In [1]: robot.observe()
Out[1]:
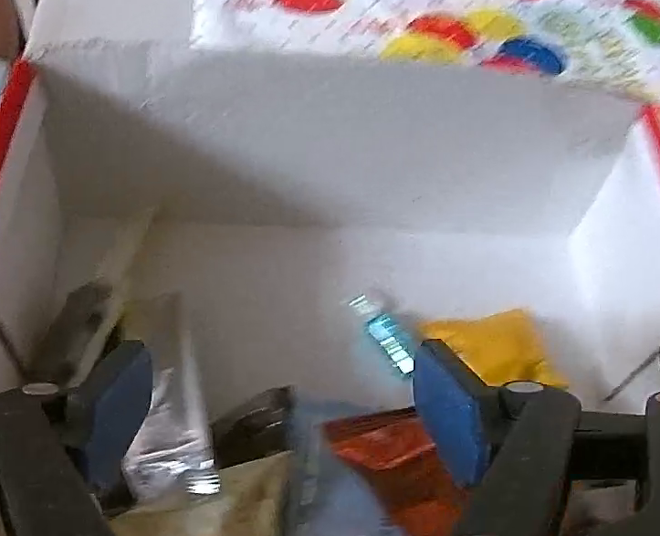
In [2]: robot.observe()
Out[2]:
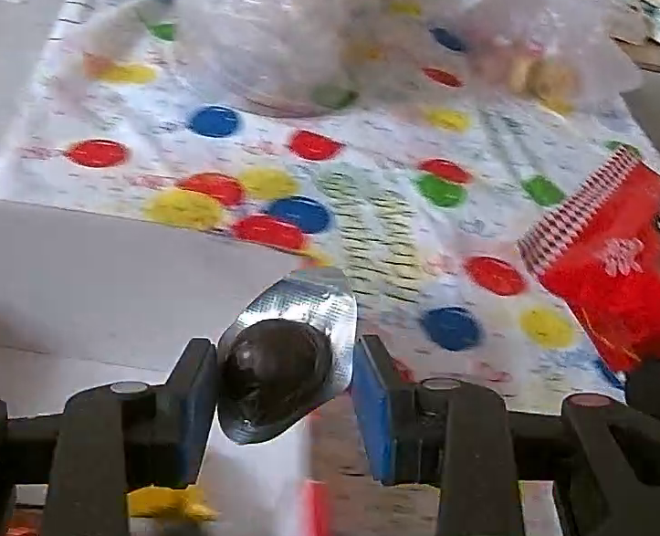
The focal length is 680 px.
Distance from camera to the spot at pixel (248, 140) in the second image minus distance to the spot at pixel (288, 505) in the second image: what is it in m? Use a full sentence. The spot at pixel (248, 140) in the second image is farther from the camera than the spot at pixel (288, 505) in the second image by 0.274 meters.
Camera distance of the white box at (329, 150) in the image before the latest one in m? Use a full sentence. The depth of the white box at (329, 150) in the image before the latest one is 0.310 meters.
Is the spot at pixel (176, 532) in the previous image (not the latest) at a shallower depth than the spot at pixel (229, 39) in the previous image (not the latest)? yes
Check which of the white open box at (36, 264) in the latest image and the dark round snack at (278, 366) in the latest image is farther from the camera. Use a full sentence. For the white open box at (36, 264) in the latest image versus the dark round snack at (278, 366) in the latest image, the deeper object is the white open box.
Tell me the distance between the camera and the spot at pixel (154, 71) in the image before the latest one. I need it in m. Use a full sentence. Seen from the camera, the spot at pixel (154, 71) in the image before the latest one lies at a depth of 0.268 meters.
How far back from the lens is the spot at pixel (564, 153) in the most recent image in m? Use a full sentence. The distance from the camera to the spot at pixel (564, 153) in the most recent image is 0.681 meters.
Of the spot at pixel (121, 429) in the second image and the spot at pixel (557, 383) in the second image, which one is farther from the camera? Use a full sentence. Between the spot at pixel (121, 429) in the second image and the spot at pixel (557, 383) in the second image, the one that lies farther from the camera is the spot at pixel (557, 383) in the second image.
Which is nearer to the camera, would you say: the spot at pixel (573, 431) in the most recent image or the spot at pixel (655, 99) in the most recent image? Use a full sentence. In the comparison between the spot at pixel (573, 431) in the most recent image and the spot at pixel (655, 99) in the most recent image, the closer to the camera is the spot at pixel (573, 431) in the most recent image.
